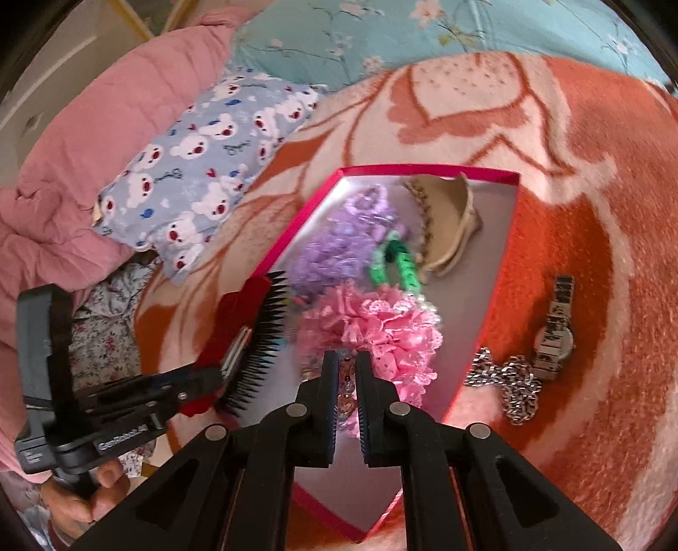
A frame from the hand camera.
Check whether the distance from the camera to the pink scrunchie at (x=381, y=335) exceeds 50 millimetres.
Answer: yes
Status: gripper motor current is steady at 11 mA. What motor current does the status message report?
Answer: The reported motor current is 11 mA.
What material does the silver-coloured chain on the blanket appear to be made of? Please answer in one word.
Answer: Metal
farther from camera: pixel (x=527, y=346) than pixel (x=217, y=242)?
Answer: no
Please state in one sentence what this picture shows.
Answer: The picture shows a black gripper above a pink-edged tray of hair accessories on a patterned blanket, with a wristwatch and a chain lying nearby.
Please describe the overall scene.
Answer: An orange and cream patterned blanket is spread out, with a pink-edged tray holding ruffled pink and purple accessories and other small items. A watch and a chain lie beside the tray, while a hand is visible holding a black device on the left. Pink bedding, a pillow with a cartoon animal print and light blue floral fabric appear in the background.
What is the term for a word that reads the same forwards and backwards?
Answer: Such a word is called a palindrome.
